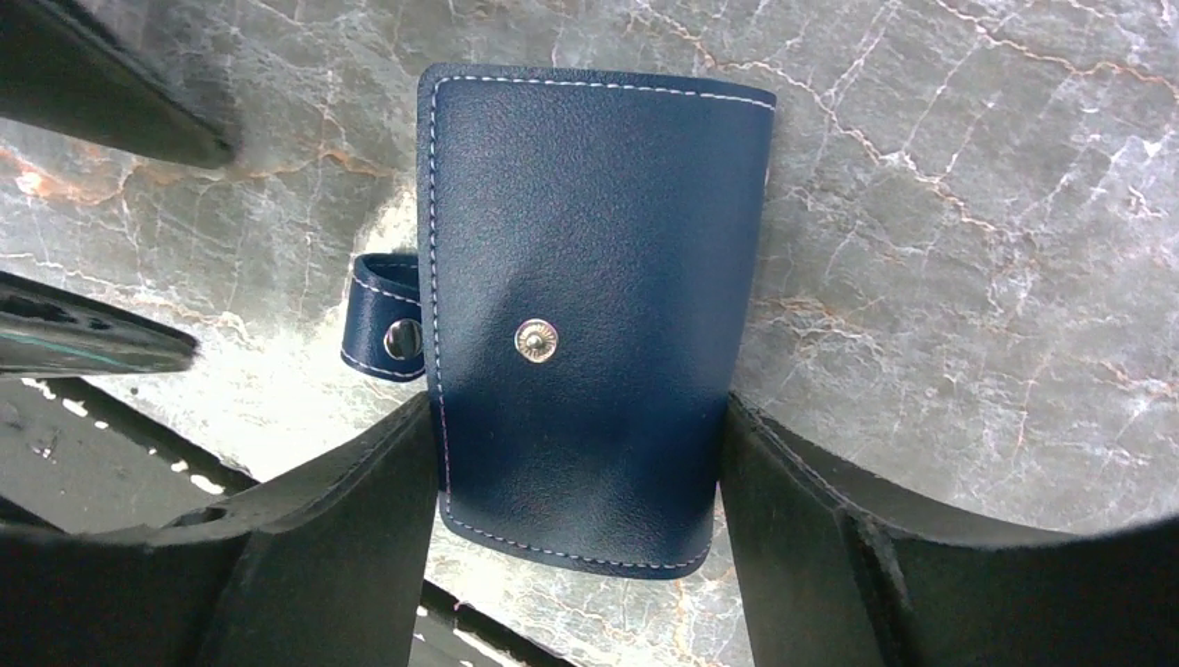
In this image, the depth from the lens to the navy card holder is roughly 117 mm.
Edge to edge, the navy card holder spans 83 mm.
